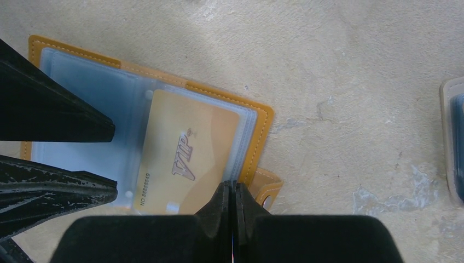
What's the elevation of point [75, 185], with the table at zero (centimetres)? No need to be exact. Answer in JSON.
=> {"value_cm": 6}
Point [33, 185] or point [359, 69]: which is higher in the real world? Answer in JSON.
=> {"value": "point [33, 185]"}
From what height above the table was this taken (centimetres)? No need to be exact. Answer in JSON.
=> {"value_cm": 15}
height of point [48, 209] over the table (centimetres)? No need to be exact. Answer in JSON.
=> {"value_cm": 6}
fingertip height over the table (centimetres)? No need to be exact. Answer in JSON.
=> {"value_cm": 2}
